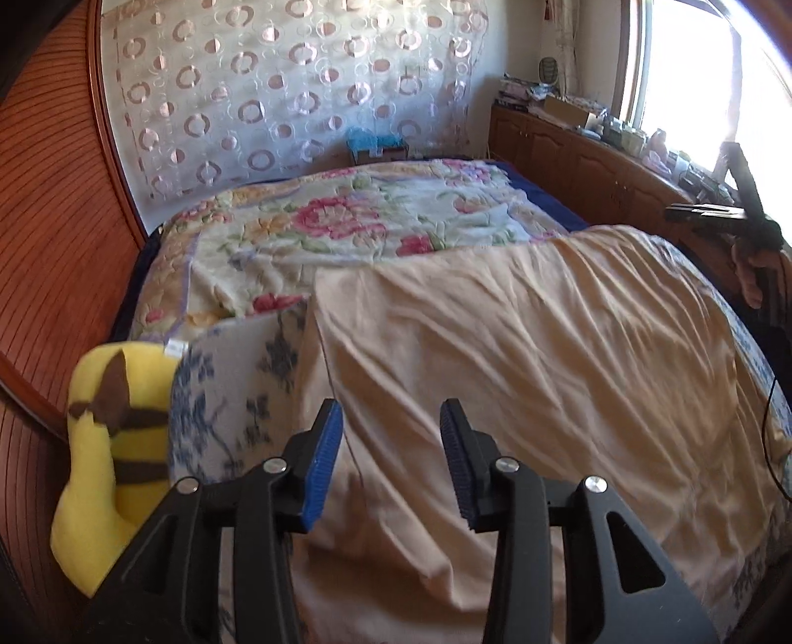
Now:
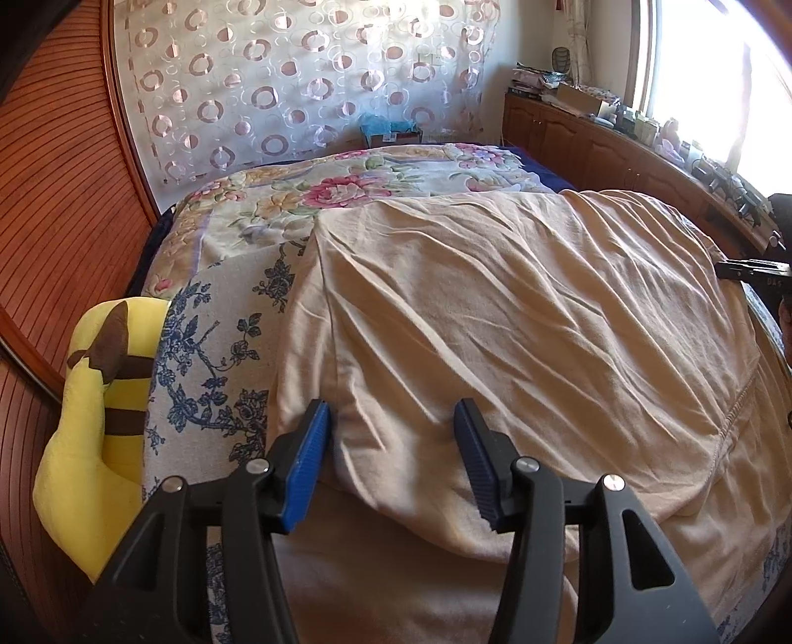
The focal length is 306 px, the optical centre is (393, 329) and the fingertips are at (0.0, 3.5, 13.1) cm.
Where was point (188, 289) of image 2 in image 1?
[190, 357]
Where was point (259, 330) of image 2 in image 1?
[268, 414]
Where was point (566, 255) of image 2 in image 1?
[556, 327]
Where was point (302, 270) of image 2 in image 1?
[306, 357]
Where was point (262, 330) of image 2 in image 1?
[271, 413]
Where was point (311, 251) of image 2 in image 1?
[312, 335]
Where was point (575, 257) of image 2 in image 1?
[565, 328]
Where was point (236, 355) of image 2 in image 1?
[250, 440]
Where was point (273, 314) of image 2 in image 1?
[280, 397]
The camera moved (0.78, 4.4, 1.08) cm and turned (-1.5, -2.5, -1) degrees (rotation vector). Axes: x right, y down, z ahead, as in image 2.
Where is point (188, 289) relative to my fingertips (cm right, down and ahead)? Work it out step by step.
Same point in image 1: (190, 357)
Lens distortion: too large to triangulate
Depth ≈ 18.7 cm
Right of the camera ≈ -15.1 cm
Down from the camera ≈ -2.9 cm
From the fingertips = (right, down, depth) − fingertips = (-15.1, -2.9, 18.7) − (0.0, 3.5, 13.1) = (-15.1, -6.4, 5.6) cm
Would the fingertips close on that exact spot? no
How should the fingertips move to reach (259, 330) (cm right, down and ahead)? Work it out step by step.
Same point in image 1: (268, 414)
Lens distortion: too large to triangulate
Depth ≈ 16.1 cm
Right of the camera ≈ -7.6 cm
Down from the camera ≈ 0.1 cm
From the fingertips = (right, down, depth) − fingertips = (-7.6, 0.1, 16.1) − (0.0, 3.5, 13.1) = (-7.6, -3.4, 3.0) cm
Would the fingertips close on that exact spot? no
